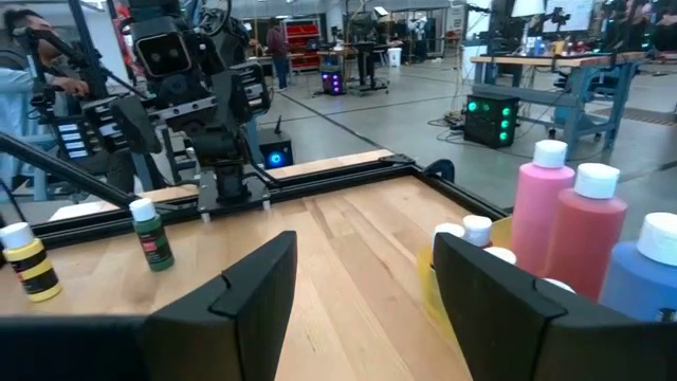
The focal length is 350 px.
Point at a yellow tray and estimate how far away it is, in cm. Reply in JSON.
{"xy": [501, 228], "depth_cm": 40.5}
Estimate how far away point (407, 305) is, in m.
0.383
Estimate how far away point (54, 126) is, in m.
1.582
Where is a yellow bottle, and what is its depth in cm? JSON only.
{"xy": [24, 252], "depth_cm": 40.9}
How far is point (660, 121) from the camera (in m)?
3.721
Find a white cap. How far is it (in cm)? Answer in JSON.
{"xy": [598, 175], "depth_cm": 27.7}
